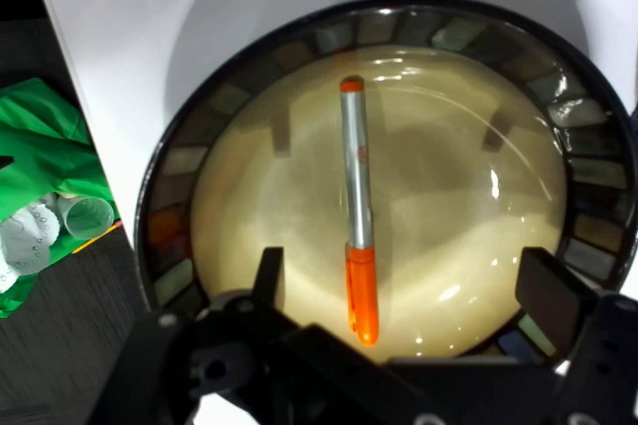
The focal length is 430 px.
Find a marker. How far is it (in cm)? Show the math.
Location: (357, 176)
Endpoints: (351, 78), (364, 344)
Span in pixels = √((364 − 351)² + (344 − 78)²) = 266 px
Physical span ≈ 13.3 cm
Distance = focal length × physical span / span in pixels = 430 × 13.3 / 266 = 21.5 cm
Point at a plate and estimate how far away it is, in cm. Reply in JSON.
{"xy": [592, 171], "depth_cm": 19.0}
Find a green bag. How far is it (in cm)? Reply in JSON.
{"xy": [13, 136], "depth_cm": 72.0}
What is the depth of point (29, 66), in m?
0.795
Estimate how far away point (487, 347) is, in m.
0.219
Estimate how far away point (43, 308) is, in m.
1.001
